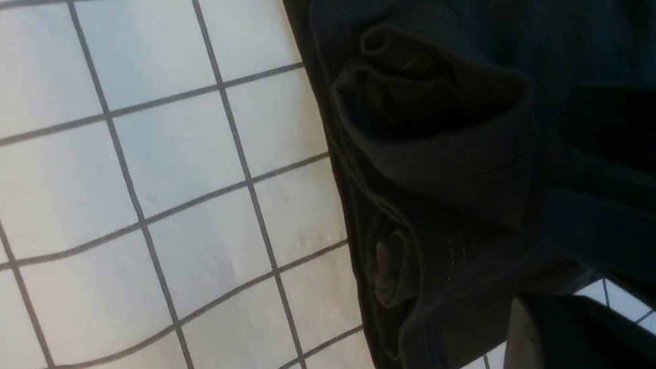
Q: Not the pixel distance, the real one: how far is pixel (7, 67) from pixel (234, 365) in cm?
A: That's roughly 13.7 cm.
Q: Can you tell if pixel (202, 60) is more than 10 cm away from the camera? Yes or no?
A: yes
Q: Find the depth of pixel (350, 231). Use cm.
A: Pixel (350, 231) sits about 25.9 cm away.
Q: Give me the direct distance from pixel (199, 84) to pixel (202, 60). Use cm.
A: Around 0.9 cm, point to point.
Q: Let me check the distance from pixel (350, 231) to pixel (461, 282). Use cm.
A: Just about 5.2 cm.
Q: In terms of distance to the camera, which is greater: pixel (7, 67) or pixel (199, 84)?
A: Pixel (199, 84).
